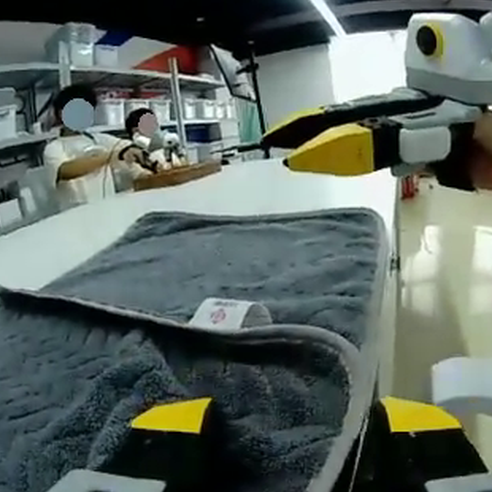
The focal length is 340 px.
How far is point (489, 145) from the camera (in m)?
0.21
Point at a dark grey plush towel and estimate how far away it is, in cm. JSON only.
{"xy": [27, 397], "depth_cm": 12.1}
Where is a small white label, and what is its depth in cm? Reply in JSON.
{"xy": [218, 313], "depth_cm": 16.4}
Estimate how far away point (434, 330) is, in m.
1.58
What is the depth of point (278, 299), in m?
0.22
